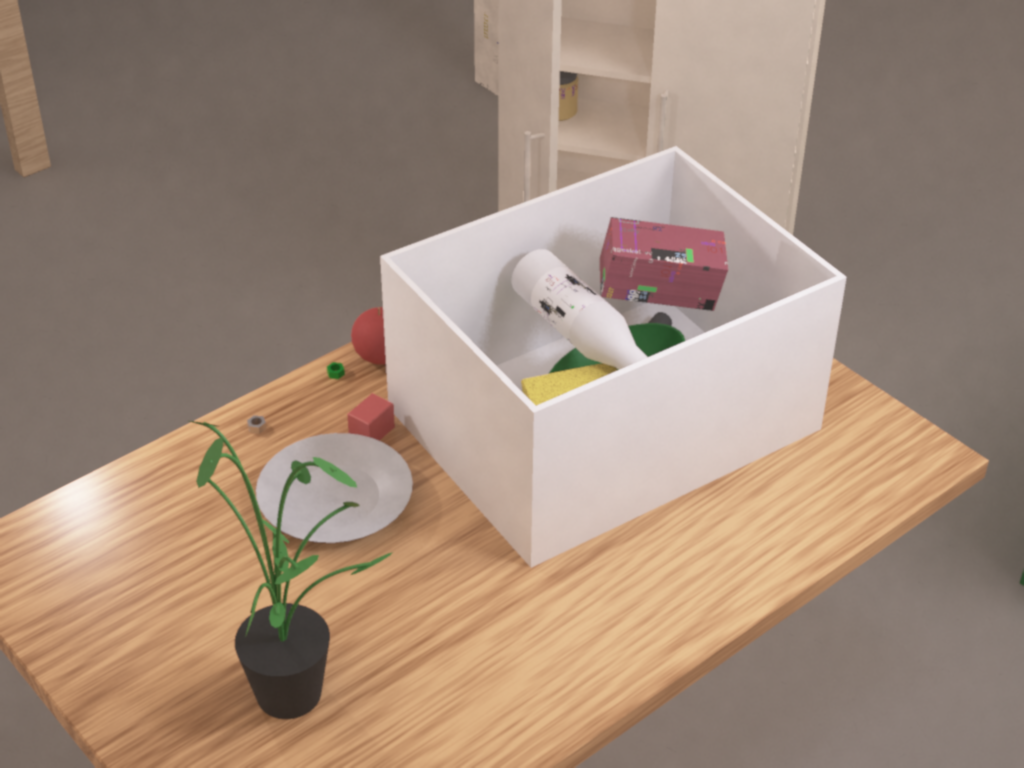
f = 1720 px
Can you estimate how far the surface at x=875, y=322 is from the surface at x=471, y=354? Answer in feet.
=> 5.9
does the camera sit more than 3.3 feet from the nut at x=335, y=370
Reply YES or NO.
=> YES
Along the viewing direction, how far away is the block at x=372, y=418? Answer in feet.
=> 6.3
